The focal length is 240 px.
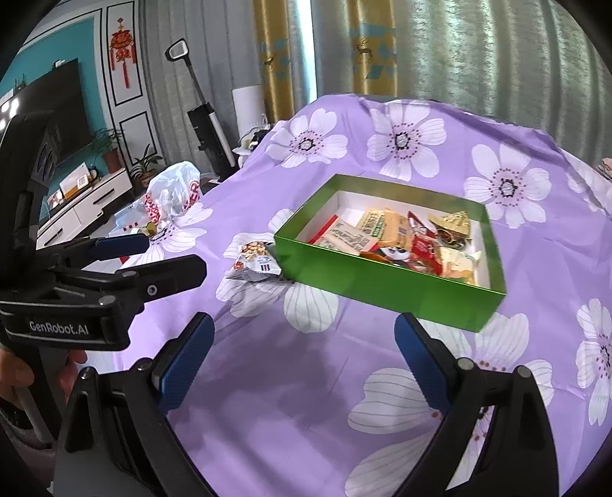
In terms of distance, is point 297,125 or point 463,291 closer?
point 463,291

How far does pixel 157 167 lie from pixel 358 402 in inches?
100.64

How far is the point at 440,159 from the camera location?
0.480 metres

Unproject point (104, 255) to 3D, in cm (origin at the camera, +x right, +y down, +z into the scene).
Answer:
(-16.6, 0.4, 14.0)

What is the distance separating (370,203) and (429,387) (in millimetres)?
364

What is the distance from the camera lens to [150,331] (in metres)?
0.241

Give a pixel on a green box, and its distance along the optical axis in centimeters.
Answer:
[386, 285], 23.5 centimeters

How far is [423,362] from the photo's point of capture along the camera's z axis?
0.078m

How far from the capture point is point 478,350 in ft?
0.629

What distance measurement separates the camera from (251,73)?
106.3cm

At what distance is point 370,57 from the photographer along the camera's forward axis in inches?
27.73

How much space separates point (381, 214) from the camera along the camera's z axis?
0.379 metres

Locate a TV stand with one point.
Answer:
(73, 207)

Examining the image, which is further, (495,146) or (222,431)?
(495,146)

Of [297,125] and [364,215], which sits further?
[297,125]

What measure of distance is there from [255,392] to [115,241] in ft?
0.617

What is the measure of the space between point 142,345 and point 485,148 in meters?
0.751

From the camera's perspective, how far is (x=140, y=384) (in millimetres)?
53

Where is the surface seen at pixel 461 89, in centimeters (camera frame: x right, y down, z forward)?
(62.7, -65.0, 62.7)
